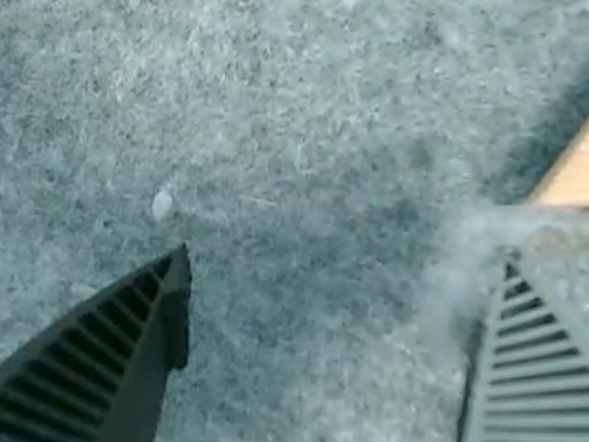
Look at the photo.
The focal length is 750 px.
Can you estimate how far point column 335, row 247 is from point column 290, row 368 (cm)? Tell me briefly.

roughly 2.4 cm

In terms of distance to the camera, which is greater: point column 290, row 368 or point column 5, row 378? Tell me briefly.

Looks like point column 290, row 368.

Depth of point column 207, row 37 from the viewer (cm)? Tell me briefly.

Looks like 15.2 cm.

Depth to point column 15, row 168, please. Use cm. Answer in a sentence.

That's 15.7 cm.

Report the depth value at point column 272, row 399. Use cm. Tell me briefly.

Around 14.3 cm.

